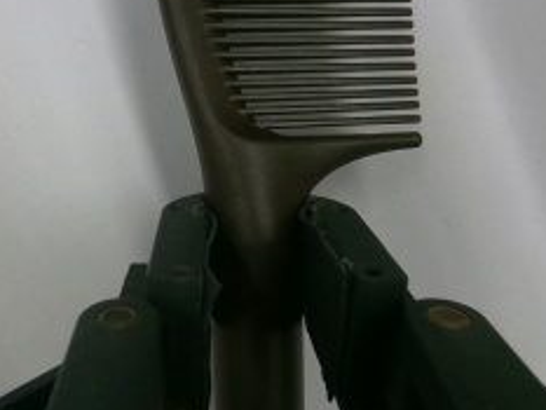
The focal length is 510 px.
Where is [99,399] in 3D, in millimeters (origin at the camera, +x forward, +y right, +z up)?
(51, -18, -20)

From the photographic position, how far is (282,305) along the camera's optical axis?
8.4cm

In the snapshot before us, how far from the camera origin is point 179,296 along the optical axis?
0.066 meters

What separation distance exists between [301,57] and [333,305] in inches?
1.53

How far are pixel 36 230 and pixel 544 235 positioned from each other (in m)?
0.124

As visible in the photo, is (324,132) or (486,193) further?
(486,193)

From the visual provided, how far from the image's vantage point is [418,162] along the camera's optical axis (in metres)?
0.127

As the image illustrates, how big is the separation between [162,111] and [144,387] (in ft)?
0.241

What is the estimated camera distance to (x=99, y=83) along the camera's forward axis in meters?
0.109

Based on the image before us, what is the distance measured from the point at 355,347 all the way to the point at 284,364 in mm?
20

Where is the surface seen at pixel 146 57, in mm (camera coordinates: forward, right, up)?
(111, -28, 33)

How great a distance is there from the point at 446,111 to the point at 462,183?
1.8 centimetres

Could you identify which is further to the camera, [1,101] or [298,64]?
[1,101]

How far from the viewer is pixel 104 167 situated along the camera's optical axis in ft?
0.364

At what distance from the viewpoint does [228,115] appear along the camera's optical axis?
0.262 ft

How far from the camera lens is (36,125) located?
4.21 inches

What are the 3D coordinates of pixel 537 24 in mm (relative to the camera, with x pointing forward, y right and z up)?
(131, 63, 44)

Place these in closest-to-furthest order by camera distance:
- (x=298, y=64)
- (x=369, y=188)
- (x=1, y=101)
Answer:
(x=298, y=64) → (x=1, y=101) → (x=369, y=188)

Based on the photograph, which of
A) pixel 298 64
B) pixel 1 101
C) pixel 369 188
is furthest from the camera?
pixel 369 188

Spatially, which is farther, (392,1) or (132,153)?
(132,153)

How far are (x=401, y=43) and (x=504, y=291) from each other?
0.076m

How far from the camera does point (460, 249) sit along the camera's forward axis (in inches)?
5.20

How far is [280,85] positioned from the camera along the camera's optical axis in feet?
0.267
